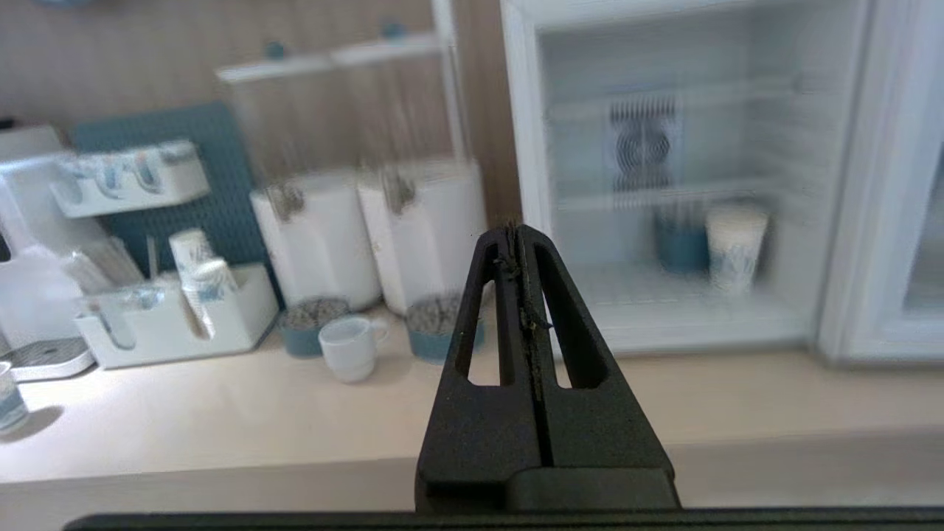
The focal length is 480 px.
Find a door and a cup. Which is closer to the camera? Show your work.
Door: pixel (897, 222), depth ~ 49.0 cm
Cup: pixel (346, 348), depth ~ 66.5 cm
Comparison: 49.0 < 66.5
Answer: door
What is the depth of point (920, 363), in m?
0.576
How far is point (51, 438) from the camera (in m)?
0.676
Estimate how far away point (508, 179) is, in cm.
110.1
